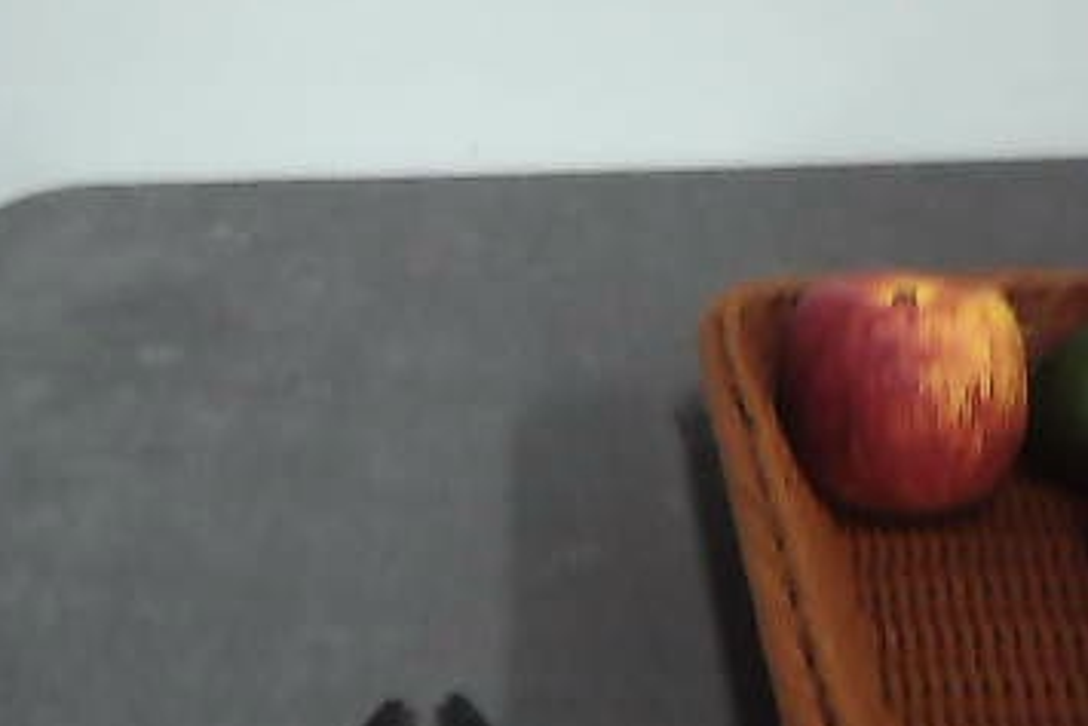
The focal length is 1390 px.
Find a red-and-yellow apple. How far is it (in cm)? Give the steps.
Position in the image: (905, 390)
Opposite edges: (902, 274), (902, 513)
Size in pixels = 513 - 274 = 239 px
Real size ≈ 7.0 cm
Depth = focal length × real size / size in pixels = 1390 × 7.0 / 239 = 40.7 cm
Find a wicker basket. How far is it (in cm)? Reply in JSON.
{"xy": [973, 693], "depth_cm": 35.6}
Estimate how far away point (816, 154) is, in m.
0.745
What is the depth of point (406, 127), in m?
0.739
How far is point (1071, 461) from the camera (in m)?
0.417
